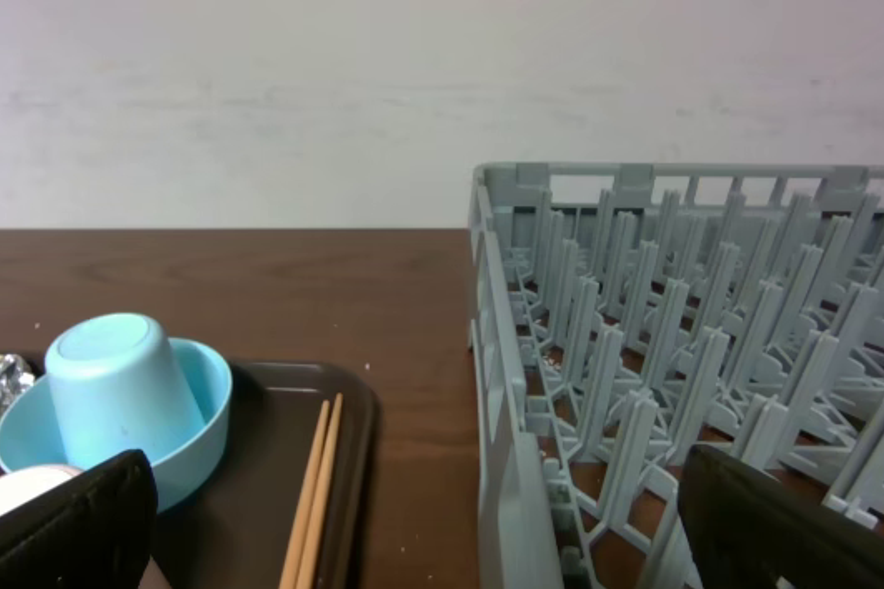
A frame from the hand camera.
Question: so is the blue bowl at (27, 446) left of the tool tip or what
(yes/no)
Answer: yes

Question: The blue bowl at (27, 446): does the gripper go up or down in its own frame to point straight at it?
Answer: down

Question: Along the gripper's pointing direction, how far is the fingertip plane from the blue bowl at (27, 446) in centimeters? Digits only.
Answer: 14.9

